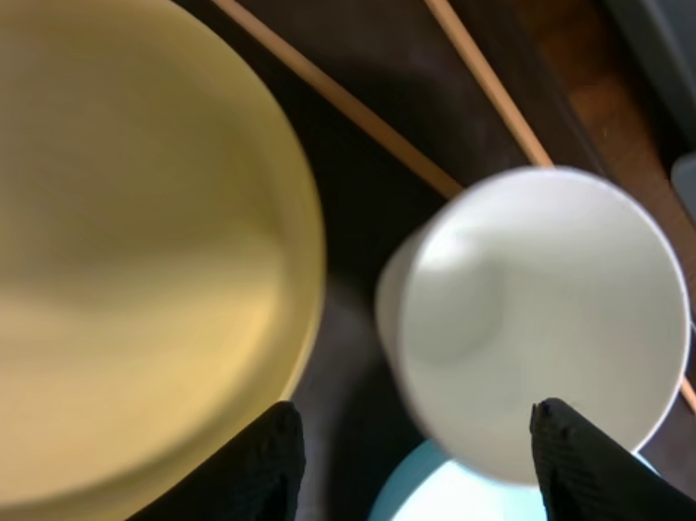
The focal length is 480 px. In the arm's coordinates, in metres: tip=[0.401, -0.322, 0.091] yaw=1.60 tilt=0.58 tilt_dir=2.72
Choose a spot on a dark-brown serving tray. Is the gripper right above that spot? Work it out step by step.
Dark-brown serving tray: pixel (368, 34)
Spot straight below the gripper: (345, 359)
Error right in the picture ~ 0.007 m
Error up in the picture ~ 0.125 m
Picture right, in the arm's axes = (cos(yaw), sin(yaw)) = (cos(1.60), sin(1.60)) = (-0.029, 1.000)
Picture up, in the arm's axes = (-sin(yaw), cos(yaw)) = (-1.000, -0.029)
Move = error right * picture right + error up * picture up = 0.007 * (-0.029, 1.000) + 0.125 * (-1.000, -0.029) = (-0.125, 0.003) m
New position = tip + move = (0.401, -0.322) + (-0.125, 0.003) = (0.276, -0.319) m
Length of the move = sqrt((-0.125)**2 + 0.003**2) = 0.125 m
Lined up (within 0.02 m)? 0.125 >= 0.02, so no
